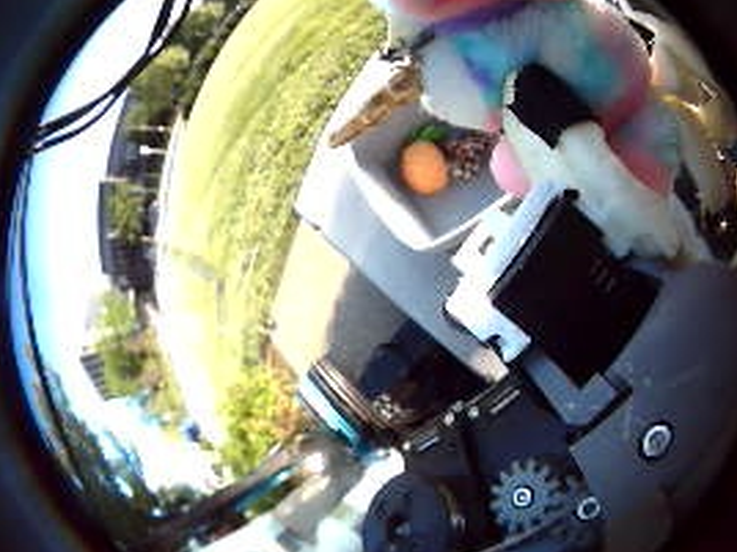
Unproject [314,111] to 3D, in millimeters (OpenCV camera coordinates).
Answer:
(-436, -1250, 1316)

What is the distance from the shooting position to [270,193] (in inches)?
67.35

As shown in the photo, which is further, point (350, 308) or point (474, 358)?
point (350, 308)

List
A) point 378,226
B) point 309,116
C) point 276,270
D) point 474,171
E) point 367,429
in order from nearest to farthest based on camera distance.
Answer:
point 474,171 → point 367,429 → point 378,226 → point 309,116 → point 276,270

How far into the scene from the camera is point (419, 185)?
35.8 centimetres

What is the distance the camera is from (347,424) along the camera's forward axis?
0.40 metres

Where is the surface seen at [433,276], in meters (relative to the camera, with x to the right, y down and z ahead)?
(0.140, 0.000, 0.444)

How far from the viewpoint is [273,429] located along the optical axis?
1501 mm

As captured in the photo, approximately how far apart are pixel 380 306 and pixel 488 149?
98.3 centimetres

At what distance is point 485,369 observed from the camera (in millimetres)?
401

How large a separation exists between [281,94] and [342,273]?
1.95 meters

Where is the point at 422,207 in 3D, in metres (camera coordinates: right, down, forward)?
(0.111, -0.145, 0.417)

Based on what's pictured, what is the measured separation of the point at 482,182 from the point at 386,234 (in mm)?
245

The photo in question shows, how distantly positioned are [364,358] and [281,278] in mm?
983

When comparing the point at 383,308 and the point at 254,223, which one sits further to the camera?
the point at 254,223

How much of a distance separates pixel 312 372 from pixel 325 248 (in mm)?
1048

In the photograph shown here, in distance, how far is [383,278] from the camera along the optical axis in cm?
52.3

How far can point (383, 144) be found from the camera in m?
0.35

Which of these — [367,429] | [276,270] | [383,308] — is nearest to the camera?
[367,429]

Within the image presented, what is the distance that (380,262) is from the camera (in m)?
0.52

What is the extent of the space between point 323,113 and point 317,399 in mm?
1691

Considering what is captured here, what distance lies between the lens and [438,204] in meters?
0.40
